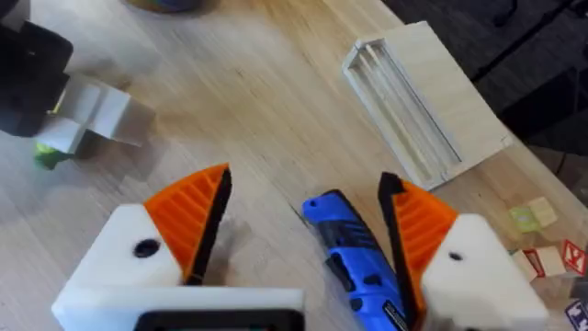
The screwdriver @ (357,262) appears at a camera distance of 11.6 inches.
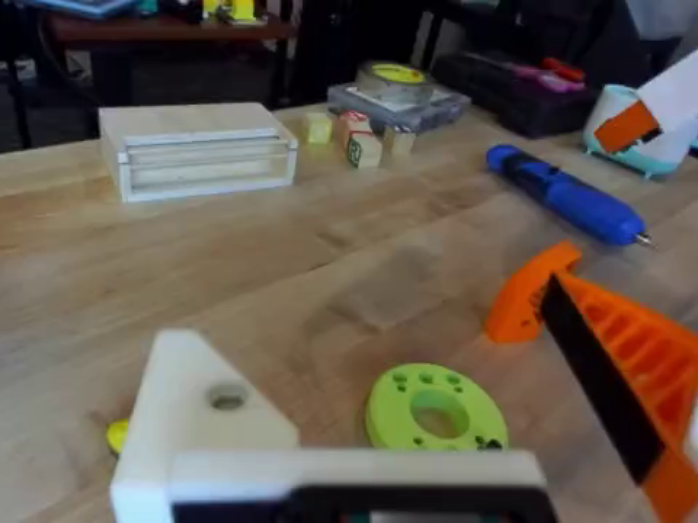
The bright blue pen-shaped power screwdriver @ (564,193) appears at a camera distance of 24.5 inches.
